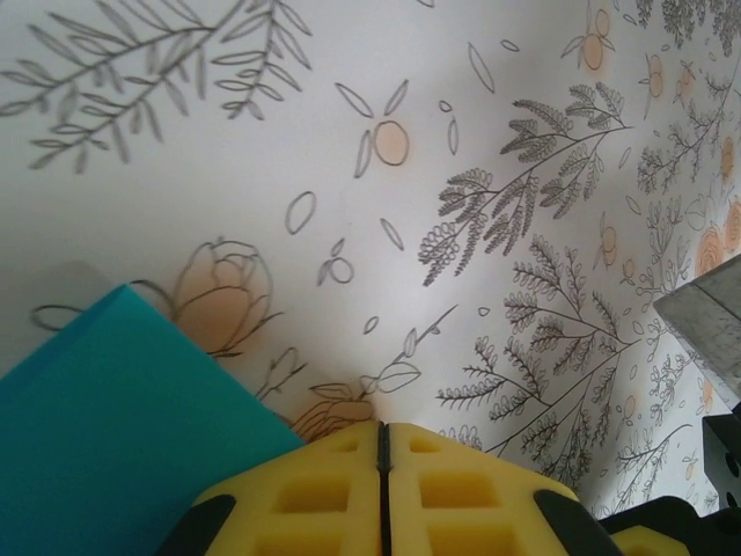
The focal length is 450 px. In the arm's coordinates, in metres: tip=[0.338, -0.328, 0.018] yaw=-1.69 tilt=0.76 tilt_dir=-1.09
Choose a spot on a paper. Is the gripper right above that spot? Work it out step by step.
Paper: pixel (103, 429)
Going straight down, the gripper lands at: (374, 439)
Gap right in the image ≈ -0.050 m
Gap up in the image ≈ 0.017 m
Image right, in the arm's axes = (cos(yaw), sin(yaw)) = (cos(-1.69), sin(-1.69)) = (-0.119, -0.993)
Image up, in the arm's axes = (-sin(yaw), cos(yaw)) = (0.993, -0.119)
Move = gap right * image right + gap up * image up = -0.050 * (-0.119, -0.993) + 0.017 * (0.993, -0.119) = (0.023, 0.048) m
Target = tip + move = (0.338, -0.328) + (0.023, 0.048) = (0.361, -0.280) m
Length of the move = sqrt(0.023^2 + 0.048^2) = 0.053 m
Lined up (within 0.02 m)? 0.053 >= 0.02, so no
